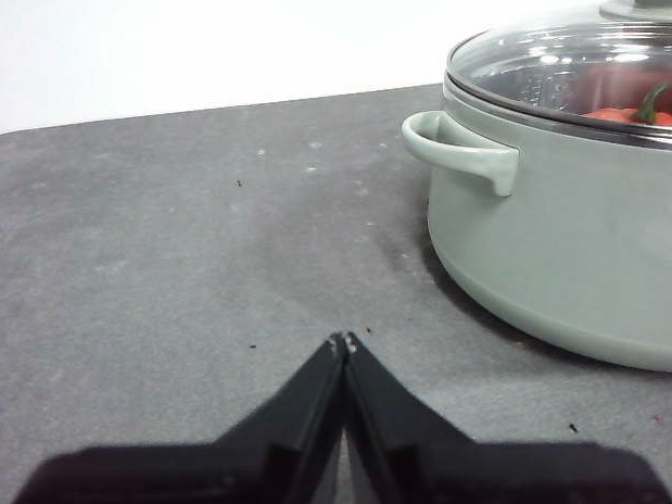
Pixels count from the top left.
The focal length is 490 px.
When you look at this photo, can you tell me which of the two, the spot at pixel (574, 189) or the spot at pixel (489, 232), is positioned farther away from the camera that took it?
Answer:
the spot at pixel (489, 232)
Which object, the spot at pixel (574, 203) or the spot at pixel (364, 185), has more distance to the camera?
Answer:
the spot at pixel (364, 185)
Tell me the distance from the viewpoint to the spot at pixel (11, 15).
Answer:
622 millimetres
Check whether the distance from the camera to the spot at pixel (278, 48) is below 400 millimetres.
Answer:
no
